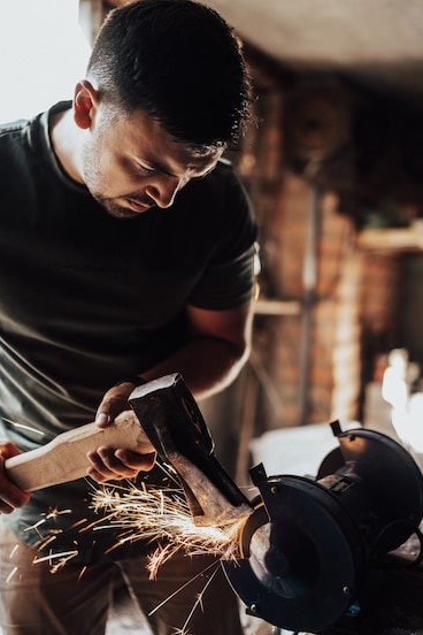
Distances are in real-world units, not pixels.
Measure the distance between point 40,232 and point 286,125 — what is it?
3.23 m

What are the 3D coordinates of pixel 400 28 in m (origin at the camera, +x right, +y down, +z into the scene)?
(0.95, -1.46, 3.36)

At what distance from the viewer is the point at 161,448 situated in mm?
1085

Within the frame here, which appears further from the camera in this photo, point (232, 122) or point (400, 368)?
point (400, 368)

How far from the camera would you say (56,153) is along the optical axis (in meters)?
1.33

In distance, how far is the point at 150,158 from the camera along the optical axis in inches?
46.0

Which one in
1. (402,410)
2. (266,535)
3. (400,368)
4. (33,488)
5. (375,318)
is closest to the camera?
(266,535)

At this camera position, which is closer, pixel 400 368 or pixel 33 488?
pixel 33 488

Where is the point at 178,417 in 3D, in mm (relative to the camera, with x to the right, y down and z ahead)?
(-53, 161, 1079)

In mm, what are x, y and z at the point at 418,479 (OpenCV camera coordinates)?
(397, 309, 1278)

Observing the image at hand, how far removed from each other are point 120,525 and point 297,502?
0.55m

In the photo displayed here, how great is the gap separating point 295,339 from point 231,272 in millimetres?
2912

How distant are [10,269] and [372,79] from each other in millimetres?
3554

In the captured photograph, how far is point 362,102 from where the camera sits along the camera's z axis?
4513 mm

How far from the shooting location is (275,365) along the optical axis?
14.6ft

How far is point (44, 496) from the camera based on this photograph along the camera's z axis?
4.82ft

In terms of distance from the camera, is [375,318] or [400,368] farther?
[375,318]

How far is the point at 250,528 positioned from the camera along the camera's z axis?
1.08 meters

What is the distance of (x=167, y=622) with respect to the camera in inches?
57.7

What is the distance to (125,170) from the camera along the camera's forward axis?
121cm

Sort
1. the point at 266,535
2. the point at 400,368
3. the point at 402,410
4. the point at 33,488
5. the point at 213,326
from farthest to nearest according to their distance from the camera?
the point at 400,368, the point at 402,410, the point at 213,326, the point at 33,488, the point at 266,535

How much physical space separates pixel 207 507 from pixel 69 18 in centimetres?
210

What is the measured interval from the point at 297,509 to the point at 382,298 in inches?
172
